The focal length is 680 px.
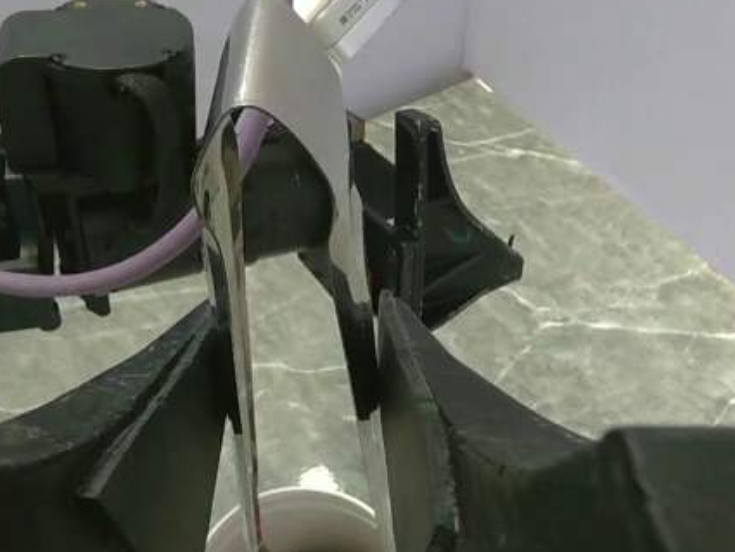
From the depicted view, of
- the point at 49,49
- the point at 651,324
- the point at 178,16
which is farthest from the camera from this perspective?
the point at 651,324

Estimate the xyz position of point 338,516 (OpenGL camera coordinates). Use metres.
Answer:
(-0.015, -0.117, -0.342)

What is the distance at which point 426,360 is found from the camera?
0.345 ft

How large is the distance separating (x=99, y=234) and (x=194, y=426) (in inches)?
6.63

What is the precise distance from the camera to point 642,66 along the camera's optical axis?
0.58 m

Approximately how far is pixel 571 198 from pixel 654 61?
0.14 meters

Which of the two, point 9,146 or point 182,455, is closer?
point 182,455

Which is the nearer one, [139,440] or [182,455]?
[139,440]

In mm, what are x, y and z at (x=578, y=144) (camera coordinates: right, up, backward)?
(213, 134, -694)

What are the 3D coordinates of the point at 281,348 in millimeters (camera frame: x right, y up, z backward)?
(-72, -60, -568)

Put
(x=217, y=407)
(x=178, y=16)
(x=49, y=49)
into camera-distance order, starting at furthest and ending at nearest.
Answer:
(x=178, y=16)
(x=49, y=49)
(x=217, y=407)

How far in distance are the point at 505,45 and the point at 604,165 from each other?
0.17m

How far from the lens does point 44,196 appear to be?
9.46 inches

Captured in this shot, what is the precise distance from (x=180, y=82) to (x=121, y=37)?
25mm

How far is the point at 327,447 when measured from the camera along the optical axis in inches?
20.04

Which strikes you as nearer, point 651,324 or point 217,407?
point 217,407

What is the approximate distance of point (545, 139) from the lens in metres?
0.72

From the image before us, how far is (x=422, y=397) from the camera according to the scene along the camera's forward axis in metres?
0.09

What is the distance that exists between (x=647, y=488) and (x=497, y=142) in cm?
71.2

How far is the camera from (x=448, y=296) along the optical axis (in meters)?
0.33

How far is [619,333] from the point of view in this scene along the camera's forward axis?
55.7 cm

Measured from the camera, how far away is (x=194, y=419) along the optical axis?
4.23 inches

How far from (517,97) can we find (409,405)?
710 millimetres
